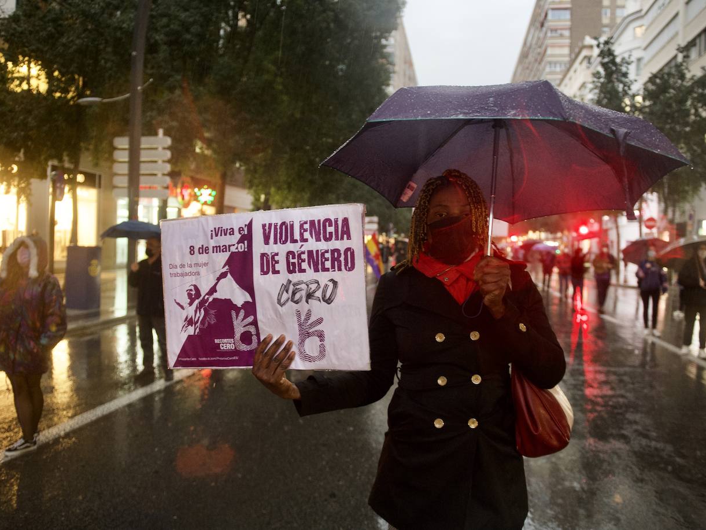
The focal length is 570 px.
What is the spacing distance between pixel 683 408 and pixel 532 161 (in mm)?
5197

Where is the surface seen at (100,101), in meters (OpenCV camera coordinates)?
(-6.40, -4.15, 14.47)

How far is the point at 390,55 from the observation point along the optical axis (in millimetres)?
23600

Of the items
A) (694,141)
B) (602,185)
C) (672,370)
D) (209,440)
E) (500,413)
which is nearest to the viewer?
(500,413)

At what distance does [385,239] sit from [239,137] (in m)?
25.0

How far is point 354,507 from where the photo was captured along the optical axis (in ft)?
12.9

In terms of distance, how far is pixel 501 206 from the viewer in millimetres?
3070

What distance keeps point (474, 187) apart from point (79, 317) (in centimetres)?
1321

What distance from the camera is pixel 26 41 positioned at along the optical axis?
15496 mm

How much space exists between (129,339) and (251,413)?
19.6 feet

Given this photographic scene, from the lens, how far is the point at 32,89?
53.4 feet

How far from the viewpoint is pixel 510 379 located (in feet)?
7.00

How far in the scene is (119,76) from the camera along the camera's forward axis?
1632 cm

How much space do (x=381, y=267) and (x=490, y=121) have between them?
18.3 metres

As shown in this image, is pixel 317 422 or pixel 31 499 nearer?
pixel 31 499

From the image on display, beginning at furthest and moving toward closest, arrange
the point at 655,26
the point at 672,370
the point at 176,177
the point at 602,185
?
the point at 655,26 > the point at 176,177 > the point at 672,370 > the point at 602,185

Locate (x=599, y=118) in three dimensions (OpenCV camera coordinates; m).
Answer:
(0.95, -0.56, 2.18)

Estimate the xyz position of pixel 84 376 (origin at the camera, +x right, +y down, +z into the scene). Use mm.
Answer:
(-3737, 1547, 7924)

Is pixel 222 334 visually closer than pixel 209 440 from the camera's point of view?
Yes

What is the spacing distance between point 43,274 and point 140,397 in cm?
229

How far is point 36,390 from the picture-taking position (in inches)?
201

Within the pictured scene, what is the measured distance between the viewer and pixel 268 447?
507cm
